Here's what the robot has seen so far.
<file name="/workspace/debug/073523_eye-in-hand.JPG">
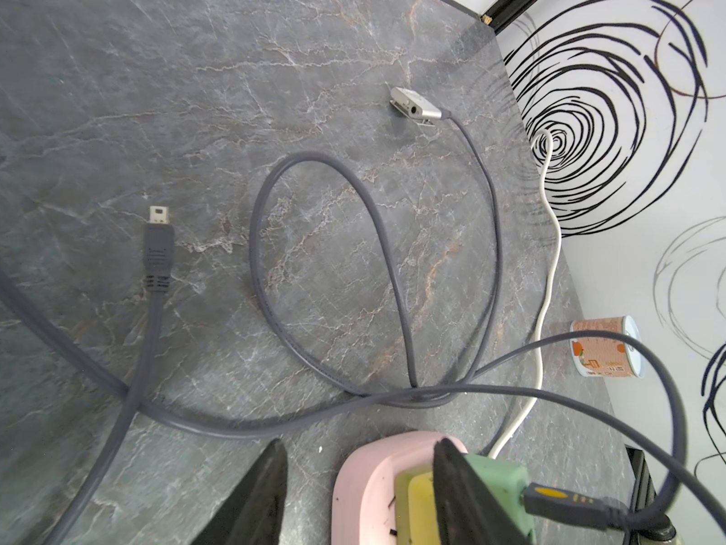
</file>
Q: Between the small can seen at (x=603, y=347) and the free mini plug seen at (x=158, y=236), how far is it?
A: about 492 mm
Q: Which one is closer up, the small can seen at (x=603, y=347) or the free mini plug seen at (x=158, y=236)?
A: the free mini plug
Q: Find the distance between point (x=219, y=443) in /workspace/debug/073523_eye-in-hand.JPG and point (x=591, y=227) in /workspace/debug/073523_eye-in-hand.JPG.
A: about 586 mm
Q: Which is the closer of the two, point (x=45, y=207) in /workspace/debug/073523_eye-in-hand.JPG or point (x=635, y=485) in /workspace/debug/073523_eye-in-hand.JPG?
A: point (x=45, y=207) in /workspace/debug/073523_eye-in-hand.JPG
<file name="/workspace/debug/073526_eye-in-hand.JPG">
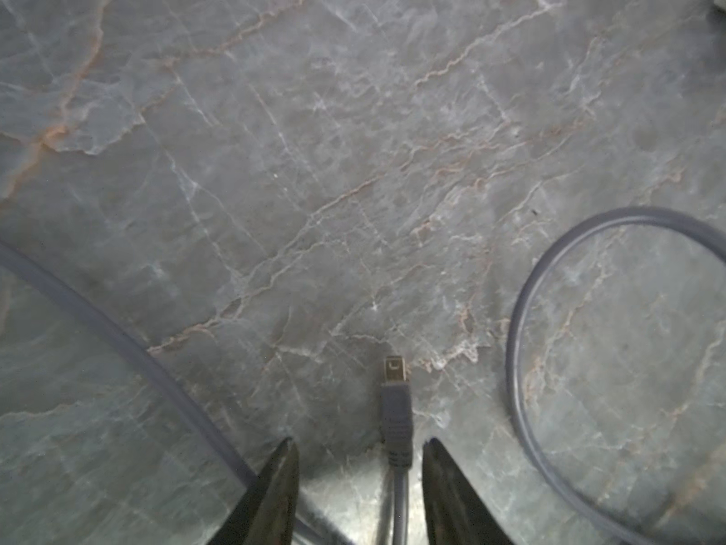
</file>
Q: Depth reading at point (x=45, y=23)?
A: about 90 mm
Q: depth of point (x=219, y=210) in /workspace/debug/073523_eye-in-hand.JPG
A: about 165 mm
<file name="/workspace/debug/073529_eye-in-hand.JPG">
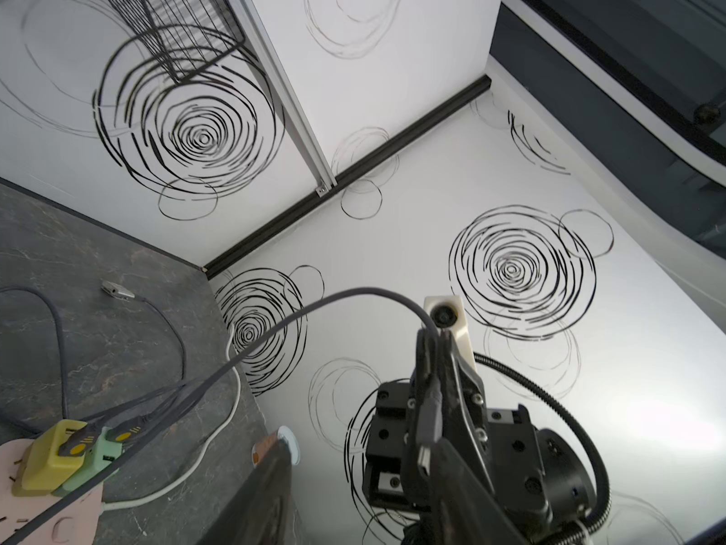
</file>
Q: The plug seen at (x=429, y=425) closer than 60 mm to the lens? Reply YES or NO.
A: NO
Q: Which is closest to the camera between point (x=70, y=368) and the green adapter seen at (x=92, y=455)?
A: the green adapter seen at (x=92, y=455)
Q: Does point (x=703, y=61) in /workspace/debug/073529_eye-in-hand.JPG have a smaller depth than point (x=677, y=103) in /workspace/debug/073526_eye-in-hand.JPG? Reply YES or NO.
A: NO
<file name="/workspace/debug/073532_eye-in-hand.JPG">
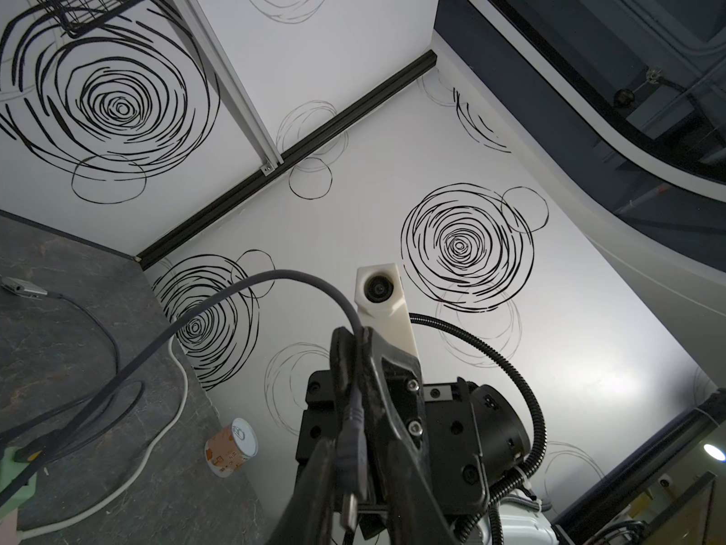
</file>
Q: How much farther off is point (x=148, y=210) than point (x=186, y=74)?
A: about 166 mm
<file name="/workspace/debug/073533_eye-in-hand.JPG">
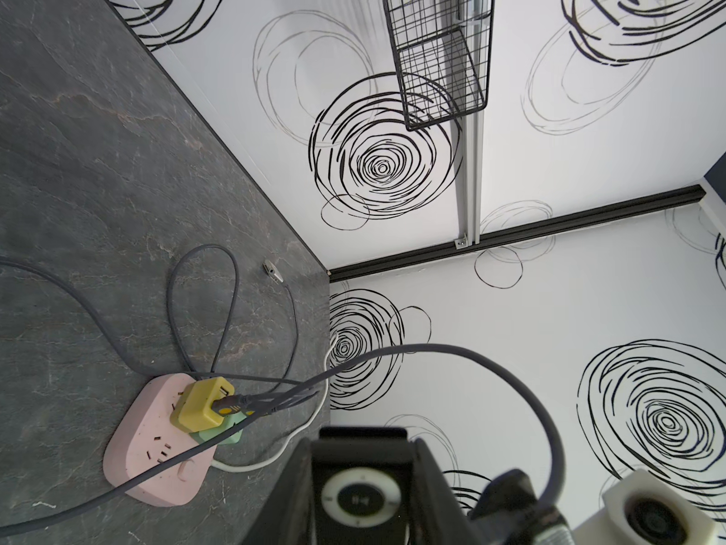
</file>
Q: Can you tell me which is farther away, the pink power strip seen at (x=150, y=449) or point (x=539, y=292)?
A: point (x=539, y=292)
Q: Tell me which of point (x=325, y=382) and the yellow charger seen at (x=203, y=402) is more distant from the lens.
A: point (x=325, y=382)
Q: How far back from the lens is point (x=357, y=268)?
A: about 915 mm
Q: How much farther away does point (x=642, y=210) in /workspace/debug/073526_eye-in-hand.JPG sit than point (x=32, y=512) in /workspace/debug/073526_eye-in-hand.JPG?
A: about 50 mm
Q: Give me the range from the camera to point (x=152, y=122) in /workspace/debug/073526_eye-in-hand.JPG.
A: about 96 mm
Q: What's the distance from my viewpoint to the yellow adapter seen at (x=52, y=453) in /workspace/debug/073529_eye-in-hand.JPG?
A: about 247 mm
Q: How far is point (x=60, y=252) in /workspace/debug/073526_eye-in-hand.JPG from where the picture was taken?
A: about 89 mm
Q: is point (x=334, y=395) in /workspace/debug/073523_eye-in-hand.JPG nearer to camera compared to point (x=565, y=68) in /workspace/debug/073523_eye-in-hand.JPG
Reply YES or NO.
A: YES
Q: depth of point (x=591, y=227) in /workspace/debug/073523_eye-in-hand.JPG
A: about 500 mm
